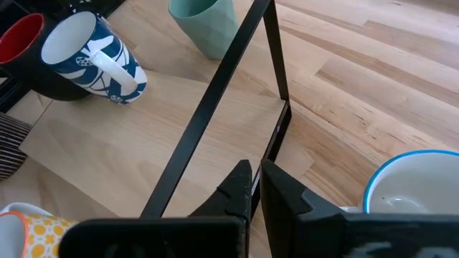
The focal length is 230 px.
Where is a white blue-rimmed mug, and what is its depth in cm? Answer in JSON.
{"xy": [87, 54], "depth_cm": 25.9}
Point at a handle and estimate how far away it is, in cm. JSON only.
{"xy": [101, 60], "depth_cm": 27.3}
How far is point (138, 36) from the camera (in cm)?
49.1
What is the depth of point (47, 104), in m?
0.495
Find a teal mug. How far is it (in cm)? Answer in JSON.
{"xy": [204, 17], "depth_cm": 30.3}
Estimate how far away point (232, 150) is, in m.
0.262
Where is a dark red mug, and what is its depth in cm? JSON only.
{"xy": [23, 39], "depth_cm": 33.8}
